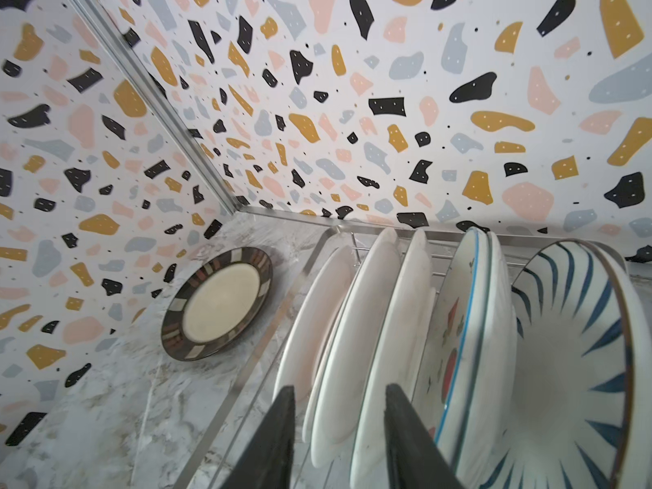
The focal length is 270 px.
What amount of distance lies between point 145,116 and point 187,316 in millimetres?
432

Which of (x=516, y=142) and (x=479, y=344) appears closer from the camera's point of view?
(x=479, y=344)

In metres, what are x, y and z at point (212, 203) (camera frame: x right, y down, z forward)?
(-0.313, -0.108, 0.779)

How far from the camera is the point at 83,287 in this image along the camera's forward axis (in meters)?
0.595

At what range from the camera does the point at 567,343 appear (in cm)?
16.7

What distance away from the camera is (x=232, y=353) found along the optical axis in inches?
17.62

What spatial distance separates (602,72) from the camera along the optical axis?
9.35 inches

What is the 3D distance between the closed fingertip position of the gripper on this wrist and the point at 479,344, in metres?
0.077

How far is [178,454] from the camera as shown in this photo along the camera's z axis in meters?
0.372

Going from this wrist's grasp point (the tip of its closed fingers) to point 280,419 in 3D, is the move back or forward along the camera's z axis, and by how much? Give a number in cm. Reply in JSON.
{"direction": "back", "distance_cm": 1.8}

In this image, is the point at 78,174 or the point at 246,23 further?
the point at 78,174

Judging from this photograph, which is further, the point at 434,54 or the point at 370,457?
the point at 434,54

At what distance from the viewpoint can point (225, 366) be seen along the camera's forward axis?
0.435m

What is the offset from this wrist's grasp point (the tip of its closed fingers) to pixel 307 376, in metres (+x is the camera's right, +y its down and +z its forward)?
(-0.018, 0.050, 0.128)

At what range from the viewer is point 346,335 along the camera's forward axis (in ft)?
0.549

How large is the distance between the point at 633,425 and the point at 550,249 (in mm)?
141

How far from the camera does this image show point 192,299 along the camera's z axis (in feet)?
1.816

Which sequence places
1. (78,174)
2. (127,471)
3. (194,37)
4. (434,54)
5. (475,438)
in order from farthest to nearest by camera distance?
1. (78,174)
2. (194,37)
3. (127,471)
4. (434,54)
5. (475,438)

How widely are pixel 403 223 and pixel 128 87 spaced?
0.633m

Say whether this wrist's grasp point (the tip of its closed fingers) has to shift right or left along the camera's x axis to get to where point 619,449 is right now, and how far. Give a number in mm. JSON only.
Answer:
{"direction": "right", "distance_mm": 107}

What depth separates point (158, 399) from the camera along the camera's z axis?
17.54 inches

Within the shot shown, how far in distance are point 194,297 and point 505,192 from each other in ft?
1.854

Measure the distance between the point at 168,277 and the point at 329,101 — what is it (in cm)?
57.7

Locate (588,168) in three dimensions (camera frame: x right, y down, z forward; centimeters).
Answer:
(29.8, -8.1, 29.3)

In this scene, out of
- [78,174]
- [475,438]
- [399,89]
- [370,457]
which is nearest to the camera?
[475,438]

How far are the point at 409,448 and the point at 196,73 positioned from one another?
631 millimetres

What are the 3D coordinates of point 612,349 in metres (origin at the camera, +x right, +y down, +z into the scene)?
(0.143, 0.049, 0.129)
